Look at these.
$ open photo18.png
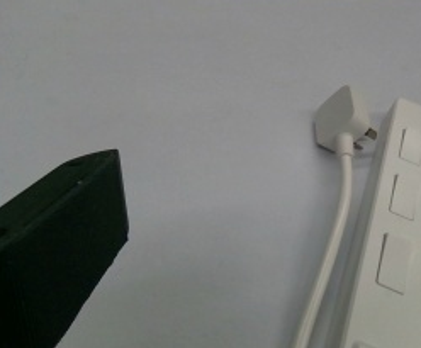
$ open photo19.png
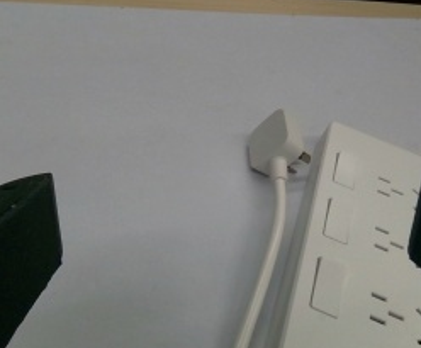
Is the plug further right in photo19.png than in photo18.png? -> no
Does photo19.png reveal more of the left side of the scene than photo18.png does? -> no
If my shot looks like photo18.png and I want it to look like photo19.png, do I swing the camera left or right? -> right
